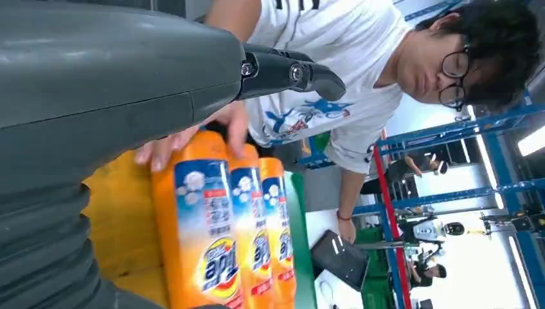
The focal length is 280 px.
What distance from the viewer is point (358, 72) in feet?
2.024

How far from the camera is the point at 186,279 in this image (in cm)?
27.5

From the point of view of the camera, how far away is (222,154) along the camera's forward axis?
33.0cm

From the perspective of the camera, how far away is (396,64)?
0.614 meters

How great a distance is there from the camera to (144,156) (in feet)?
0.962

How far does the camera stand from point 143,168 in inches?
12.32

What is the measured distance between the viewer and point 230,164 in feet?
1.181

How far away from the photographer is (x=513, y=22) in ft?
1.571
